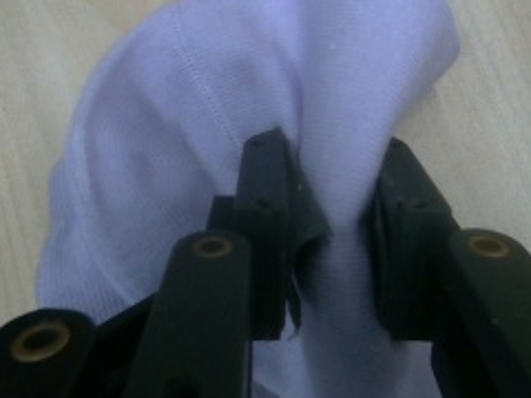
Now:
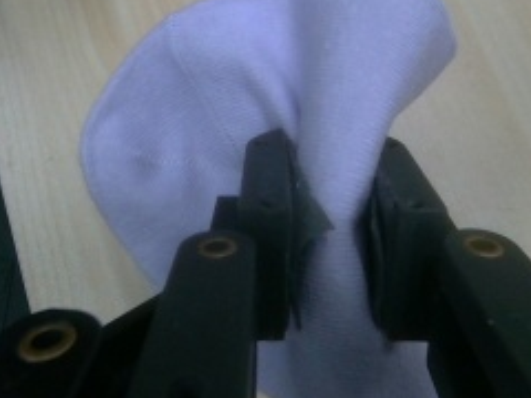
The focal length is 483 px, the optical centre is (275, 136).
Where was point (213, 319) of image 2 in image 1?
on the gripper
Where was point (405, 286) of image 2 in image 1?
on the gripper
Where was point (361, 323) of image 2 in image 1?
moved
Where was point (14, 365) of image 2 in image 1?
on the gripper
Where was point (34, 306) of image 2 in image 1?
out of view
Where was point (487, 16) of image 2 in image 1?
out of view
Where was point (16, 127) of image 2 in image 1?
out of view
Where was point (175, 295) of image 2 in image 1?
on the gripper
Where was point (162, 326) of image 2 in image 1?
on the gripper
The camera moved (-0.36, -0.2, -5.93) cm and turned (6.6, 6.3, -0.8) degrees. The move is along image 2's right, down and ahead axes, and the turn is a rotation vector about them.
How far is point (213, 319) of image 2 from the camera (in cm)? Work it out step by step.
Match in image 1: it moves with the camera, so can't triangulate
Depth ~ 5.5 cm
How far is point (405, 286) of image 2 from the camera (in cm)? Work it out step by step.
Match in image 1: it moves with the camera, so can't triangulate
Depth ~ 7.6 cm
